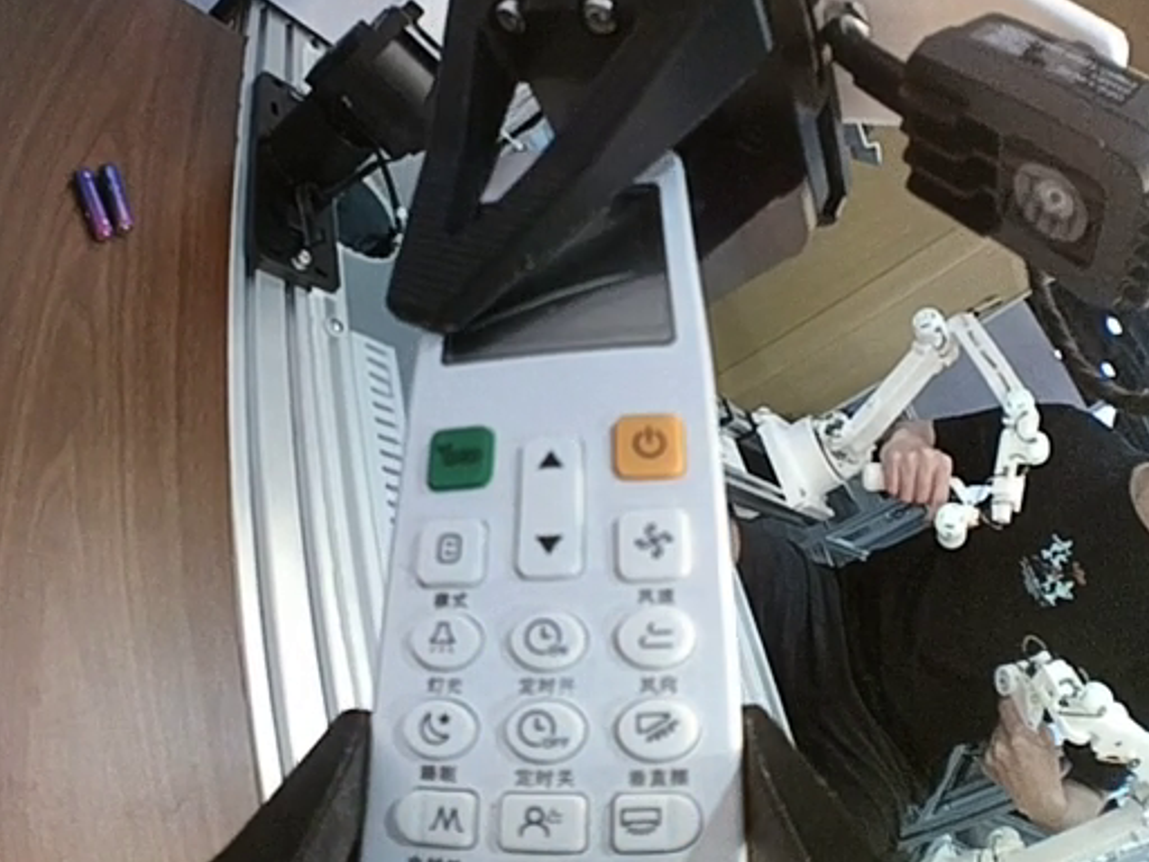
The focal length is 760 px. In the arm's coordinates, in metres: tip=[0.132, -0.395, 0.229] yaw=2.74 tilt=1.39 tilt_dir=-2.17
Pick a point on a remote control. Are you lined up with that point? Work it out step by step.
Remote control: pixel (557, 714)
Spot straight below the gripper: (548, 746)
Error right in the picture ≈ -0.012 m
Error up in the picture ≈ -0.003 m
Picture right, in the arm's axes = (cos(yaw), sin(yaw)) = (cos(2.74), sin(2.74)) = (-0.920, 0.391)
Picture up, in the arm's axes = (-sin(yaw), cos(yaw)) = (-0.391, -0.920)
Move = error right × picture right + error up × picture up = -0.012 × (-0.920, 0.391) + (-0.003) × (-0.391, -0.920) = (0.012, -0.002) m
New position = tip + move = (0.132, -0.395) + (0.012, -0.002) = (0.144, -0.397) m
Distance to move = √(0.012² + (-0.002)²) = 0.012 m
Lined up (within 0.02 m)? 0.012 < 0.02, so yes
